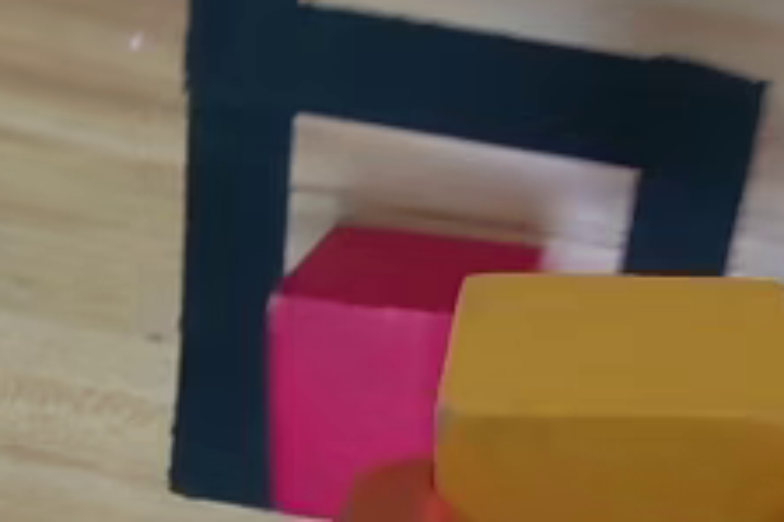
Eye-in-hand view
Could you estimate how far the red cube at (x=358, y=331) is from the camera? 217 mm, roughly.
